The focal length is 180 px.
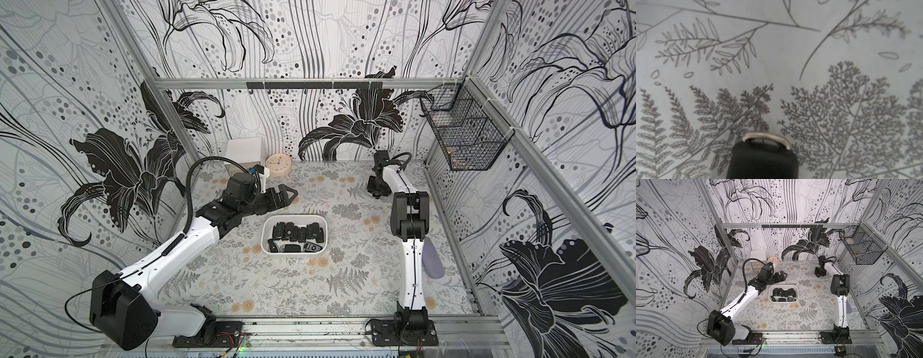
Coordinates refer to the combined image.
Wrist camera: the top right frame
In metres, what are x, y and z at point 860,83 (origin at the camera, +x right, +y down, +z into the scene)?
(0.037, -0.002, 0.094)

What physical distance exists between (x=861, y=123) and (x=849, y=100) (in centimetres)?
1.2

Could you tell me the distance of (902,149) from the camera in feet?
0.328

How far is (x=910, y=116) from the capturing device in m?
0.098

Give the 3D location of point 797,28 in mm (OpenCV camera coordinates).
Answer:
(7, -26, 88)

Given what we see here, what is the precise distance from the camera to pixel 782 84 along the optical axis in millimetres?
89

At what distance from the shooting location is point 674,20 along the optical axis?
0.081 meters

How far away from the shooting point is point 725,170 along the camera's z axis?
9.1 cm

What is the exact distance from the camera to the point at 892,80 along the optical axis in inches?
3.75

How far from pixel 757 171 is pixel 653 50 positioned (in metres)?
0.073

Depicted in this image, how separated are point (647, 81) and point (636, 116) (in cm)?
1.9

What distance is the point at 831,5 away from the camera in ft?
0.290

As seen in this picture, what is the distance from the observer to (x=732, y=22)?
8.4 centimetres

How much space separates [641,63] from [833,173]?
110mm

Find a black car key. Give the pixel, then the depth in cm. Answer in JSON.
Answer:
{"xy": [760, 173], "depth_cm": 7.6}
